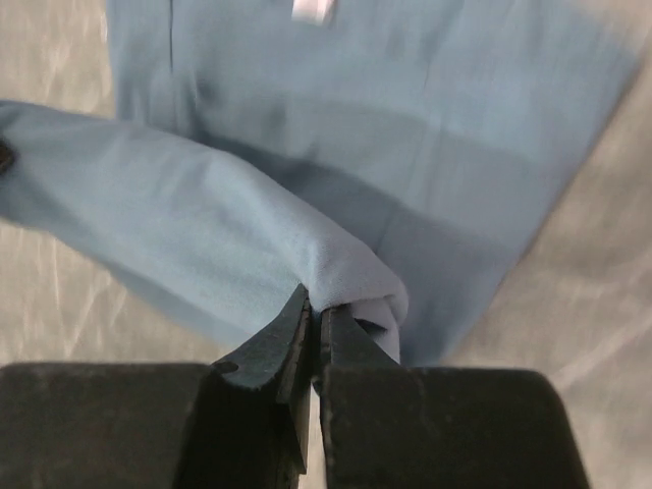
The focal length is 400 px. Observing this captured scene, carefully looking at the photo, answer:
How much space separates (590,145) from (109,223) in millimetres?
239

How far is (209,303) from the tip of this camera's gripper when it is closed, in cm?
6.3

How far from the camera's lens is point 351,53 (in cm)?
22.5

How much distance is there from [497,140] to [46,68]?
0.349m

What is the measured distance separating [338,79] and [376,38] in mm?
30

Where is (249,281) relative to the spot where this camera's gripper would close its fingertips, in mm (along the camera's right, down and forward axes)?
(-31, -2, 23)

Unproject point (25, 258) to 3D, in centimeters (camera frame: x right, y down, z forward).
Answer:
(-30.5, 1.6, 39.2)

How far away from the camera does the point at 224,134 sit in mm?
264

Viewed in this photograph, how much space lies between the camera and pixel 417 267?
0.776ft

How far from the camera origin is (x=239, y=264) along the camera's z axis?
17.3cm

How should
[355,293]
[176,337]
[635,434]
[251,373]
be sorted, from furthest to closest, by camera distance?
[176,337] → [635,434] → [355,293] → [251,373]

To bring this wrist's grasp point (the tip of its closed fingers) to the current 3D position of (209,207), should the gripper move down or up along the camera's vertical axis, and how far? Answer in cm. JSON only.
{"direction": "up", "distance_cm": 3.4}

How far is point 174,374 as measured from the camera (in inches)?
1.31

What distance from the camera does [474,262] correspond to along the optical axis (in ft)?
0.738

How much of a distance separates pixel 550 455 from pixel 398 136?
0.211 meters

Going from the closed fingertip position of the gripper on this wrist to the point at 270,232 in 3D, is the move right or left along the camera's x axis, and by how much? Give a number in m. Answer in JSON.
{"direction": "left", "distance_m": 0.019}

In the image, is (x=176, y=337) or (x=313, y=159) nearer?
(x=313, y=159)

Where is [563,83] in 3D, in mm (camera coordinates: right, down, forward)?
(110, -76, 190)

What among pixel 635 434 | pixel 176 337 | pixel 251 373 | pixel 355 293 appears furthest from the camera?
pixel 176 337

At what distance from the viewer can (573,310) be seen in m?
0.211

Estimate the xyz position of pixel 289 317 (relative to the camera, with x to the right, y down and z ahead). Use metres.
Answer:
(-0.012, 0.020, 0.106)

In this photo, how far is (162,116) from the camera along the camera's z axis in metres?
0.279

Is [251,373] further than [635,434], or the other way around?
[635,434]

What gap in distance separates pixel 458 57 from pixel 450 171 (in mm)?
58

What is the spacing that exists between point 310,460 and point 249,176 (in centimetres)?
12.4

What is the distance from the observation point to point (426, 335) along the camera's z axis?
0.797 ft

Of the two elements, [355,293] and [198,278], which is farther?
[198,278]
